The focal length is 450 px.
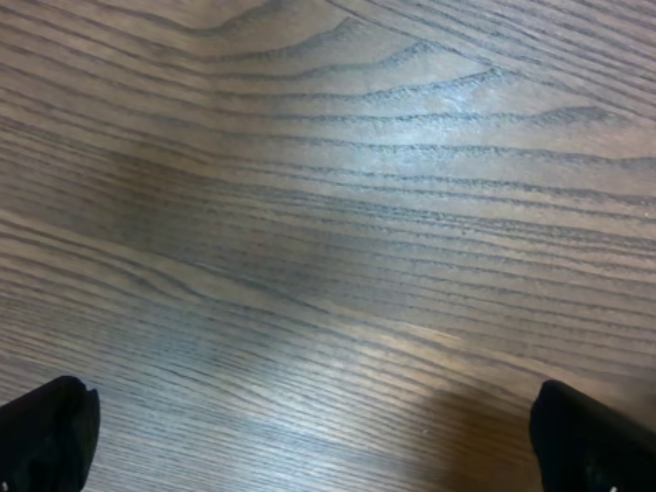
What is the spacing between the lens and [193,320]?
0.207 metres

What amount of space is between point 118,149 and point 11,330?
103mm

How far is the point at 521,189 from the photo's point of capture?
20.3cm

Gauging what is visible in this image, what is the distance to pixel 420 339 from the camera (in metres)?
0.217

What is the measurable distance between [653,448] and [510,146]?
6.03 inches

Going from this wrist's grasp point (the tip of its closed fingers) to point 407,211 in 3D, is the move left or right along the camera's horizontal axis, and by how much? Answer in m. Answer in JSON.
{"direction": "right", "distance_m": 0.042}

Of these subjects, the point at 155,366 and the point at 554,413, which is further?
the point at 155,366

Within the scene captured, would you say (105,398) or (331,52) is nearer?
(331,52)

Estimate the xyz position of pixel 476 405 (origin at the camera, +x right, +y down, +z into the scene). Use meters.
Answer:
(0.075, 0.081, 0.228)

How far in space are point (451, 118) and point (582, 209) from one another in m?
0.075

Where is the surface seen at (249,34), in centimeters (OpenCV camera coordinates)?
(-3.2, -8.6, 17.9)

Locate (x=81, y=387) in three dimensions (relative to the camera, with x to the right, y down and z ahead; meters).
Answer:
(-0.053, 0.030, 0.091)

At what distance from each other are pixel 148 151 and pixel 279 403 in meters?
0.135

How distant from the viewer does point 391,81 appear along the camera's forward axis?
0.188m

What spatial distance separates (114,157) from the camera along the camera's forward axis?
0.612 feet

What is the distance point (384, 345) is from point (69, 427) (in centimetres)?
15.4

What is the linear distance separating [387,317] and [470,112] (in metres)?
0.099

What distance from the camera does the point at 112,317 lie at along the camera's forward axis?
0.668ft

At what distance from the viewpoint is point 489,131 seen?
0.196 metres

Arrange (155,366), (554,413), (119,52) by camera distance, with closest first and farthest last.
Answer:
(554,413)
(119,52)
(155,366)

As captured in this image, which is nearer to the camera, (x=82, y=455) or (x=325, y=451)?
(x=82, y=455)

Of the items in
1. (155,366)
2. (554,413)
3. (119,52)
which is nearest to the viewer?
(554,413)

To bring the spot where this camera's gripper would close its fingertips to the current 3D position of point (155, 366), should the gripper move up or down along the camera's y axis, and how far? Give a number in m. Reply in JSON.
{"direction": "down", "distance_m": 0.025}

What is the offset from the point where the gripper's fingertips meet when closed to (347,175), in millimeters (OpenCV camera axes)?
(15, -65, 101)

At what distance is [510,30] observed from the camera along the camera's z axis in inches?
7.33

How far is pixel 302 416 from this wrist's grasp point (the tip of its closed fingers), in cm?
13.8

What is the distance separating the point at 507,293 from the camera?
0.215 m
